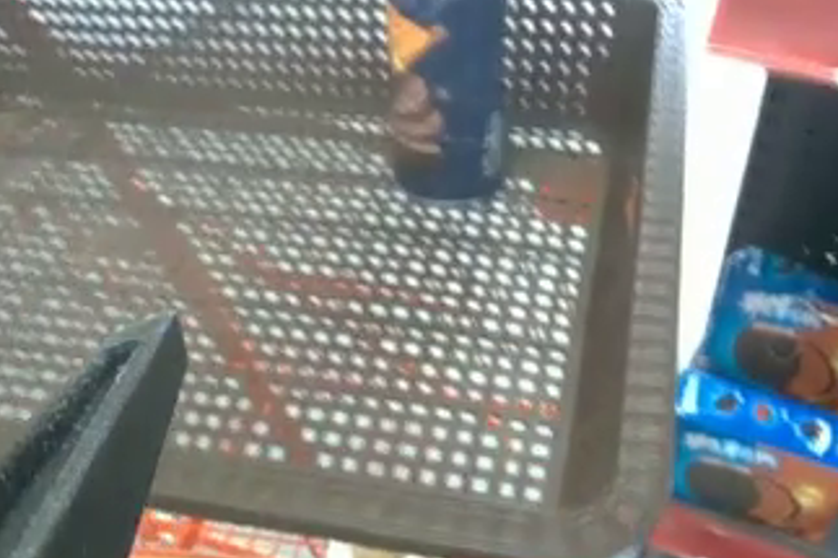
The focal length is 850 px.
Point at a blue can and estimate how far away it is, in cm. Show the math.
Location: (442, 138)
Edges: (390, 60), (502, 60)
Size in the image = 502 - 390 = 112 px
Actual size ≈ 5.2 cm
Distance from the camera = focal length · actual size / size in the image = 850 · 5.2 / 112 = 39.5 cm
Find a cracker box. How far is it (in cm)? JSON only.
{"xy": [771, 455], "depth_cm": 60.7}
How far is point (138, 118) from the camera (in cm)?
53.2
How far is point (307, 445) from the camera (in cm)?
36.5
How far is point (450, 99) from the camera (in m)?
0.406
